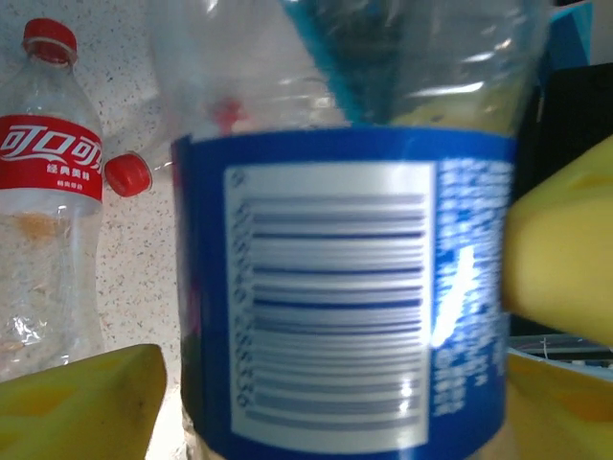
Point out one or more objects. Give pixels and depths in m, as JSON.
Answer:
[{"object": "blue-labelled bottle", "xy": [335, 287], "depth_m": 0.048}]

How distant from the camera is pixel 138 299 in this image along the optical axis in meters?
0.29

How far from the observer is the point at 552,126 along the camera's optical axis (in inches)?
4.72

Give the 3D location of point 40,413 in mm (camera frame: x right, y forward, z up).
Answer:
(-45, 63, -31)

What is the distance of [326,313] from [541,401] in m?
0.05

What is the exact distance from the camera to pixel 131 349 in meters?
0.09

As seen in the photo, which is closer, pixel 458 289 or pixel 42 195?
pixel 458 289

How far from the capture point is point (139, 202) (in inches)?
12.14

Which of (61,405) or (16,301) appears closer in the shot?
(61,405)

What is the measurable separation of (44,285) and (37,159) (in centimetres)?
9.0

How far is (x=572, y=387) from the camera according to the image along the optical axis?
0.07 m

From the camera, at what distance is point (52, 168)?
21.0 cm

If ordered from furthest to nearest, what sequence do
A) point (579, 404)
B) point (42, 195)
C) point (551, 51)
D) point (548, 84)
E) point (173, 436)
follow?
point (551, 51) > point (173, 436) > point (42, 195) > point (548, 84) > point (579, 404)

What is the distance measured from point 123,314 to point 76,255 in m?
0.06

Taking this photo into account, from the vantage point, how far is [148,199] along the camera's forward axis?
12.41 inches

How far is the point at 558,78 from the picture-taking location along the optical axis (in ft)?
0.38

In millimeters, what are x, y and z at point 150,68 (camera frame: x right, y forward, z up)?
(-146, 347, 151)

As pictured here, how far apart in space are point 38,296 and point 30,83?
0.458ft
